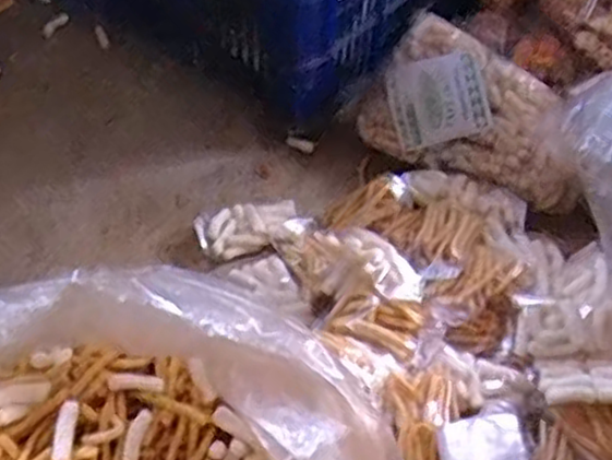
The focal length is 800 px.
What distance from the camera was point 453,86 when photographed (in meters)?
0.842

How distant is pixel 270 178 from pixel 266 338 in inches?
14.50

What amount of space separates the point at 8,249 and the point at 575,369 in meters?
0.549

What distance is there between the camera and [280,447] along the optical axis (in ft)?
1.834

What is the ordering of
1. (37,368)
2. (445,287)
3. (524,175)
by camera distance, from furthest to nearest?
1. (524,175)
2. (445,287)
3. (37,368)

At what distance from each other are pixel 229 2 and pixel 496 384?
0.467m

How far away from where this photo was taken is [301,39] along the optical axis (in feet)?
2.741

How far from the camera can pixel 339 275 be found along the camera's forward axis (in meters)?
0.764

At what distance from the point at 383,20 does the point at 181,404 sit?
0.482 metres

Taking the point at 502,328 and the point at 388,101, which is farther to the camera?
the point at 388,101

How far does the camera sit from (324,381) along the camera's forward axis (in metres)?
0.545

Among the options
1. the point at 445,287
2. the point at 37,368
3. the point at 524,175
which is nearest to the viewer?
the point at 37,368

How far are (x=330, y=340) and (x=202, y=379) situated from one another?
0.111 meters

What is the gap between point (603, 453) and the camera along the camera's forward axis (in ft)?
2.225

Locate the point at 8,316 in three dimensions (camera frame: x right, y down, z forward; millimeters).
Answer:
(-207, 59, 589)

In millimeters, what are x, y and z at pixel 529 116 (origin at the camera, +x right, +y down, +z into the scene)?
(237, -120, 822)

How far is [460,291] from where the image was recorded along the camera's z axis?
2.374ft

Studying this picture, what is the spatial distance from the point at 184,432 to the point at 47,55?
553 mm

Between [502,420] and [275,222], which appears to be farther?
[275,222]

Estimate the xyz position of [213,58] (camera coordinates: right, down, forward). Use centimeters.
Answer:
(-10.3, -19.3, 89.5)

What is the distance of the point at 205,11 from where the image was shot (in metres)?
0.855

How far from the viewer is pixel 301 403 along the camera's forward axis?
1.880 ft
